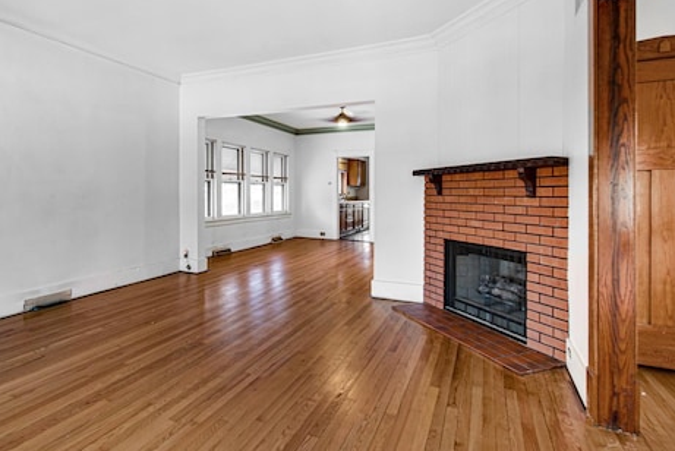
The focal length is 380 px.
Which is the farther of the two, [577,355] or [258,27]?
[258,27]

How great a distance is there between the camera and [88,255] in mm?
3987

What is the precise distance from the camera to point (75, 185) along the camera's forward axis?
3777 millimetres

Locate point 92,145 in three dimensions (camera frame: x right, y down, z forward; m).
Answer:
(-2.70, -0.88, 3.93)

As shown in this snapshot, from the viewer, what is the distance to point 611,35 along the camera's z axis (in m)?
1.86

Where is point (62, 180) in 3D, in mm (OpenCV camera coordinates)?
(-2823, -461, 3639)

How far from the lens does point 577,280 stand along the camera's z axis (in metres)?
2.40

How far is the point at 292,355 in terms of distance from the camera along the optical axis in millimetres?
2720

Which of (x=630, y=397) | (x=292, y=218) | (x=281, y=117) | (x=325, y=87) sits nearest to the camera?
(x=630, y=397)

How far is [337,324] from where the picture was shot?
3.36 meters

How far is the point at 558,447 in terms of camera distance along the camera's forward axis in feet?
6.05

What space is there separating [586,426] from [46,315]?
4107 mm

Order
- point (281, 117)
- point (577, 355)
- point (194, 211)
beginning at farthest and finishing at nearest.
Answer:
point (281, 117)
point (194, 211)
point (577, 355)

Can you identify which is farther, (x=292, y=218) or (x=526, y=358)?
(x=292, y=218)

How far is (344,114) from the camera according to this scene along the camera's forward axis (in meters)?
6.49

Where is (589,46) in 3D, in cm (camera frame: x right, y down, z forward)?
(126, -92, 201)

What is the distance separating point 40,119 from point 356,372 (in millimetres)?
3686

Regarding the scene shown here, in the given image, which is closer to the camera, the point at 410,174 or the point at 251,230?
the point at 410,174

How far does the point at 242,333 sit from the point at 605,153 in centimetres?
265

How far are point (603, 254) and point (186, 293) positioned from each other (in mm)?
3769

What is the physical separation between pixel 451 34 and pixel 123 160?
3.83 metres

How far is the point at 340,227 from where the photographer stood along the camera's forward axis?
29.6 feet

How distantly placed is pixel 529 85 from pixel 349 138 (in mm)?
5858
